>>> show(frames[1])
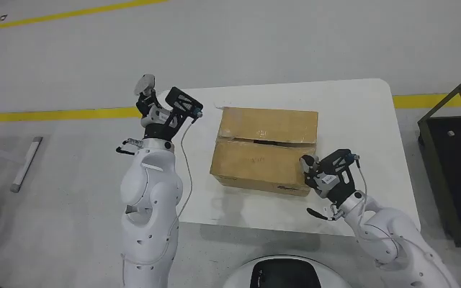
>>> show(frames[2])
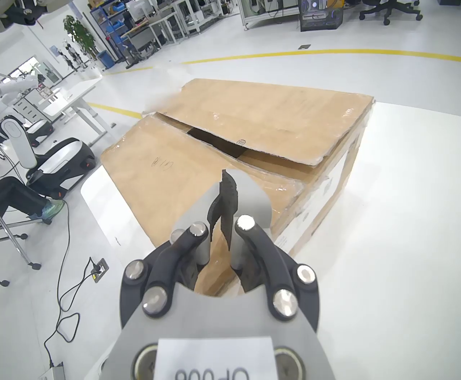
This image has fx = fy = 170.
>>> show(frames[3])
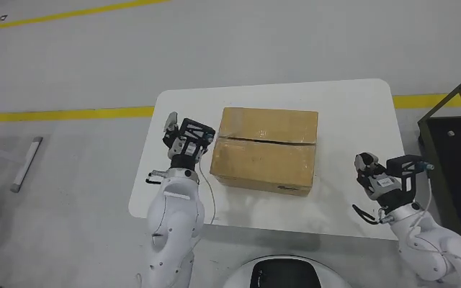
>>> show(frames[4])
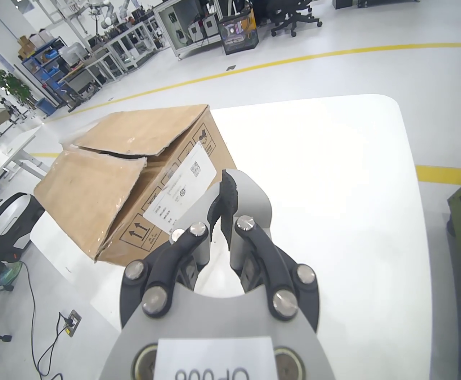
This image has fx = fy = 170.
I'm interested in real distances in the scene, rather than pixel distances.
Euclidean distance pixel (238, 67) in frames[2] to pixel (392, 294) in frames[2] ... 8.2 ft
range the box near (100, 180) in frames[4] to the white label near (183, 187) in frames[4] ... 0.3 ft
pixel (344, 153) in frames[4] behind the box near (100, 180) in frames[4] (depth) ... 0.3 ft
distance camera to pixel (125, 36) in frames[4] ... 12.6 ft
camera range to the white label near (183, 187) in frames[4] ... 0.8 ft
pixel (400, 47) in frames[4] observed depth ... 4.5 ft
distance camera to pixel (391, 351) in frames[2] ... 0.5 ft
